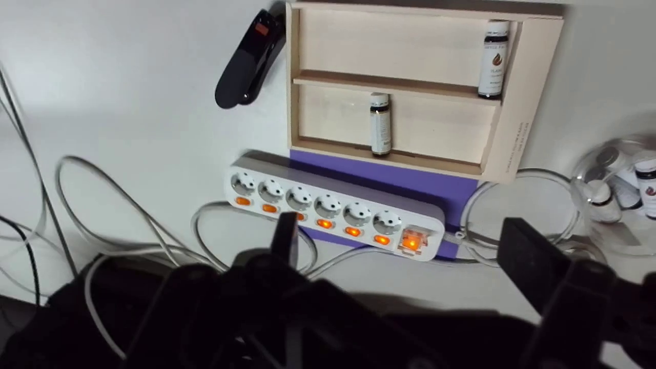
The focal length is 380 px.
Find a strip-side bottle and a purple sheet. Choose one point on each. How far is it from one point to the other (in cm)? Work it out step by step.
Strip-side bottle: pixel (381, 128), depth ≈ 46.7 cm
Purple sheet: pixel (425, 185), depth ≈ 51.4 cm
Difference in the image plane ≈ 9.7 cm
Depth difference = 51.4 − 46.7 = 4.7 cm
Distance = √(difference in the image plane² + depth difference²) = √(9.7² + 4.7²) = 10.8 cm
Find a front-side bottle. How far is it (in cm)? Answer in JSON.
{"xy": [493, 61], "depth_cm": 39.9}
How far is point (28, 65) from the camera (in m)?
0.580
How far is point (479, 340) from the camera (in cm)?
8.7
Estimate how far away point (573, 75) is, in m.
0.413
